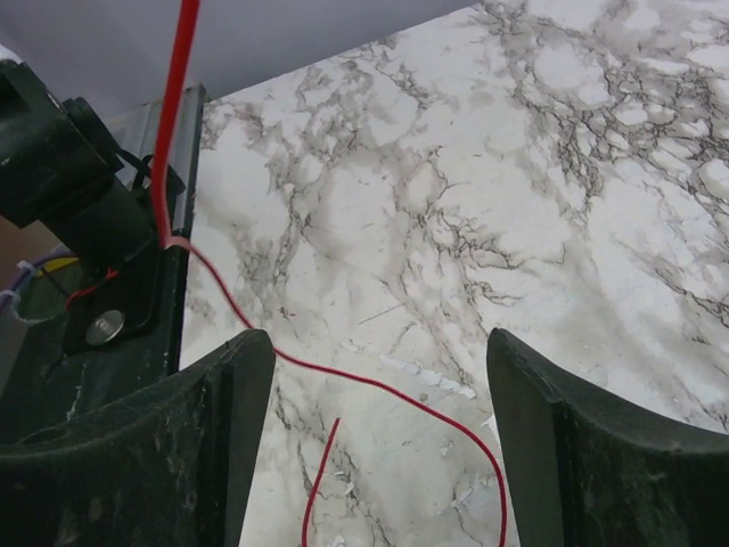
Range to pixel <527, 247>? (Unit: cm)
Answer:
I'd estimate 30.4 cm.
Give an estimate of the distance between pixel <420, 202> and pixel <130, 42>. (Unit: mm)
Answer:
I get 435 mm.
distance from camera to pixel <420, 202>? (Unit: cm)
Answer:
Pixel <420, 202> sits about 36.3 cm away.
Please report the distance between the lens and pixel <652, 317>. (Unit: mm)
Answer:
Roughly 248 mm from the viewpoint.
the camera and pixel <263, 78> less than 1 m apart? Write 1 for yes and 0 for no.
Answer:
1
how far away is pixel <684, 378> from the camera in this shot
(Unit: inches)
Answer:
It's about 8.8 in away.
